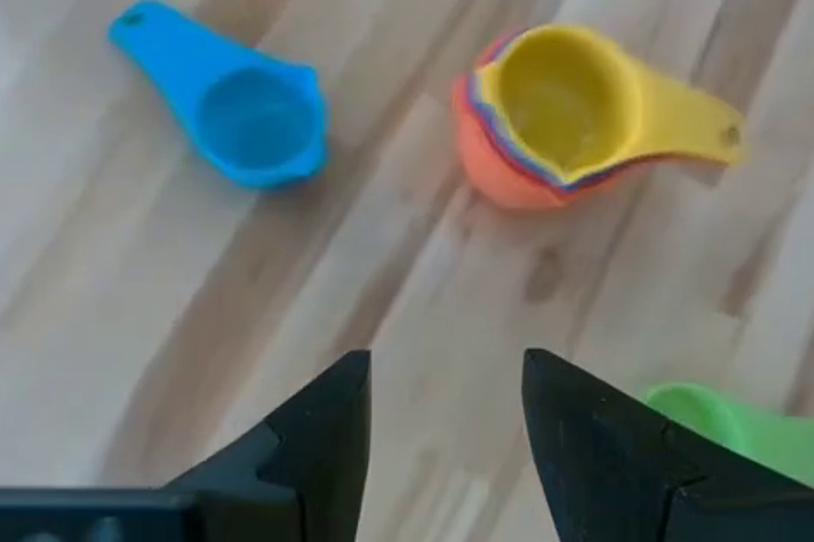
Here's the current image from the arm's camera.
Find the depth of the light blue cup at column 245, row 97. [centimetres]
Its depth is about 27.7 centimetres.

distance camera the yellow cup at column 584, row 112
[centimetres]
28.5 centimetres.

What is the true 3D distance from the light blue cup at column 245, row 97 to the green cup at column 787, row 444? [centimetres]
roughly 32.3 centimetres

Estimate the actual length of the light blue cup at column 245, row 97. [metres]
I'd put the light blue cup at column 245, row 97 at 0.100 metres.

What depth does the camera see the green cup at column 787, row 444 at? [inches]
Around 10.9 inches.

